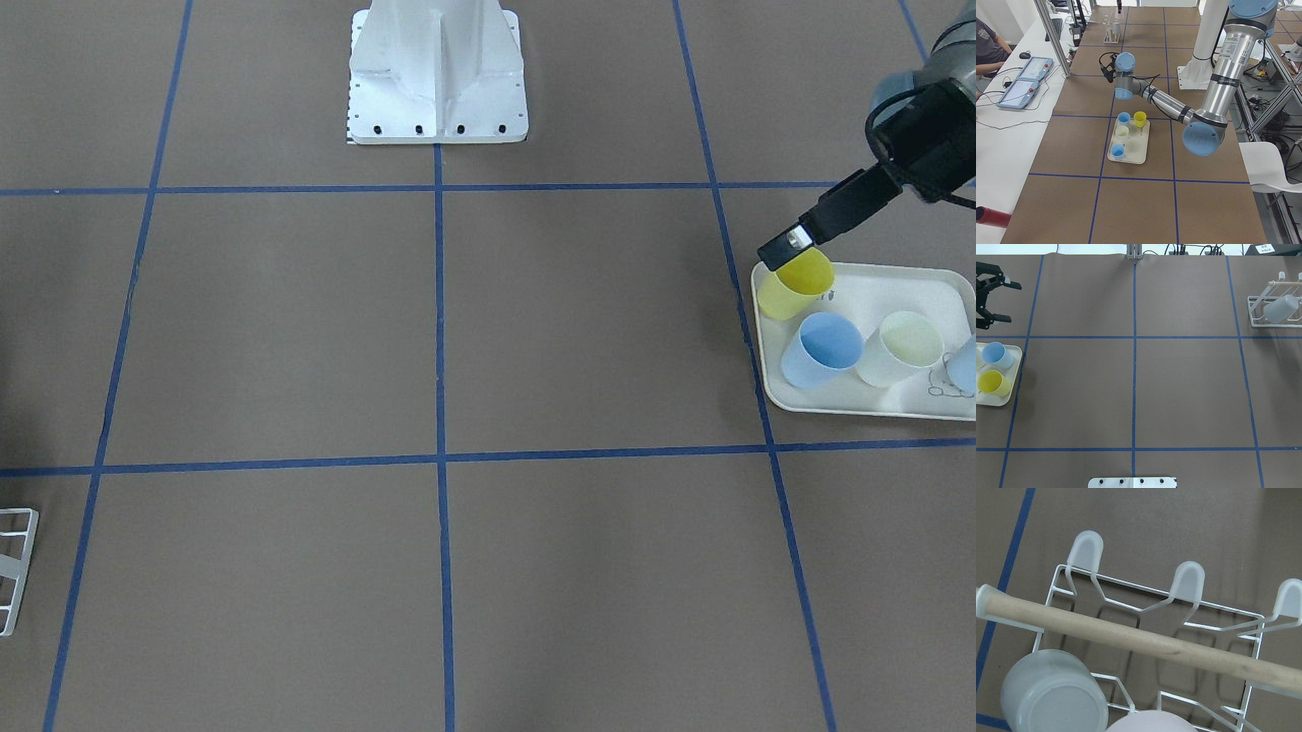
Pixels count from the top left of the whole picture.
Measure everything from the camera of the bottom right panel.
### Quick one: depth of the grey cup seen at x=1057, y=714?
0.208 meters.

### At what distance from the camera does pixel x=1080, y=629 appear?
0.201 meters.

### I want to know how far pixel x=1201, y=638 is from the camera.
0.375 meters.

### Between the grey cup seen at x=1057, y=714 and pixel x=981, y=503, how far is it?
0.281 meters.

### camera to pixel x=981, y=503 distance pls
0.384 meters.

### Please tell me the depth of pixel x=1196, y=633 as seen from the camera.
0.376 meters.

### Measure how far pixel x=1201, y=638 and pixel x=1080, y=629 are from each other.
0.203 meters.

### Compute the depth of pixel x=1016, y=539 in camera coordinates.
0.381 meters.

